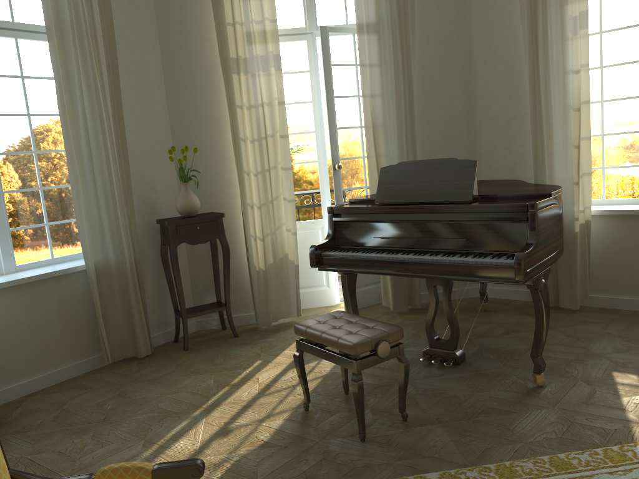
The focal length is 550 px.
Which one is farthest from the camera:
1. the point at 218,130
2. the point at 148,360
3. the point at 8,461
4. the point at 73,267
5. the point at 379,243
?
the point at 218,130

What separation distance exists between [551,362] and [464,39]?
3.07 metres

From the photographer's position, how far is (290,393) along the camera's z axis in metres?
3.66

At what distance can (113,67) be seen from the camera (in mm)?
4368

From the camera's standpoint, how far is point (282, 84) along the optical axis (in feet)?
16.0

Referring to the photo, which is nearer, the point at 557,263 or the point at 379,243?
the point at 379,243

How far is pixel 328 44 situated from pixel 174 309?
277 cm

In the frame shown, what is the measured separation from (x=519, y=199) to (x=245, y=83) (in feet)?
8.58

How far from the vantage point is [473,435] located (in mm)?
2920

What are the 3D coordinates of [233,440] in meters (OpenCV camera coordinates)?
(-0.49, 1.13, 3.11)

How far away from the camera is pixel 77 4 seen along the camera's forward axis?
4.11 meters

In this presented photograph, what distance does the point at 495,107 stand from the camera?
201 inches

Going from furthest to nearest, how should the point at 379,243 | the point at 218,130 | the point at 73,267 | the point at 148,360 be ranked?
the point at 218,130 → the point at 148,360 → the point at 73,267 → the point at 379,243

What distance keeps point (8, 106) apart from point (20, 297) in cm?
147

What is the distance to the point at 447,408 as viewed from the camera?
10.6ft

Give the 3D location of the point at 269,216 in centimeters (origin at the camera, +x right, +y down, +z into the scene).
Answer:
(-45, -21, 504)

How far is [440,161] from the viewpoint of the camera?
3.62 metres

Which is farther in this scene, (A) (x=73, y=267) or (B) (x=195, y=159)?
(B) (x=195, y=159)

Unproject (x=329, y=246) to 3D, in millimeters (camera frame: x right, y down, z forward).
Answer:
(70, 52, 4003)

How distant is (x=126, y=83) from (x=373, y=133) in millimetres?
2158

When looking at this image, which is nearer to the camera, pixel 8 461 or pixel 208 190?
pixel 8 461

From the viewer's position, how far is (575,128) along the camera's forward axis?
448 cm

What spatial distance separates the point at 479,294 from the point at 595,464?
3027 millimetres
